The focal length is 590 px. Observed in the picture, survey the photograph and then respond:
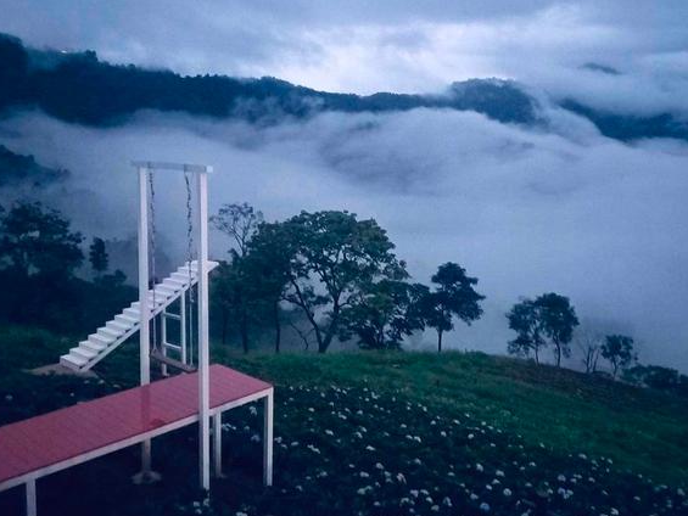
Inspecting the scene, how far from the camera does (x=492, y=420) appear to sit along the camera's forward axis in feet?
57.8

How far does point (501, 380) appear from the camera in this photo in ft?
81.1

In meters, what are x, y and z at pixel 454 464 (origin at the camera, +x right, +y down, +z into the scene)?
(2.40, 4.43, 12.91)

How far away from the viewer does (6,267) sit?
28.9 m

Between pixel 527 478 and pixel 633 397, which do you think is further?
pixel 633 397

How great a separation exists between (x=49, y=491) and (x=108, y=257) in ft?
106

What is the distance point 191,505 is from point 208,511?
33 cm

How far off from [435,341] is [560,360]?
16159 mm

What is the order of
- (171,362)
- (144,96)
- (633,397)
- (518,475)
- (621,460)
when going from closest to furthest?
1. (171,362)
2. (518,475)
3. (621,460)
4. (633,397)
5. (144,96)

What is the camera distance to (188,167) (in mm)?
8977

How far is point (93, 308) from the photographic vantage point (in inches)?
1221

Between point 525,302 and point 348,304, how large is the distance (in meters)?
27.5

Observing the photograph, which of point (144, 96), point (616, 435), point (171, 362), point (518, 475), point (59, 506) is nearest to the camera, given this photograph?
point (59, 506)

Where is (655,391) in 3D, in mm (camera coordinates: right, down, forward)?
(16227, 6927, 30559)

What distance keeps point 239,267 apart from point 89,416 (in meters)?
22.2

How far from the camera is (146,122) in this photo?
68.8m

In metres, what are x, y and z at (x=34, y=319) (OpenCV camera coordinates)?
(-14.14, 2.78, 27.90)

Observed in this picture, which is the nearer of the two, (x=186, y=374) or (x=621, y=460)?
(x=186, y=374)

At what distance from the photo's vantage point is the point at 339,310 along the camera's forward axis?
3058cm

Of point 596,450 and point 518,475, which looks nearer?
point 518,475

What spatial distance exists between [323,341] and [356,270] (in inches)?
193

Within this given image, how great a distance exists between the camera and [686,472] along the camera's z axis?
56.8ft

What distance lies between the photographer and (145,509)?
332 inches
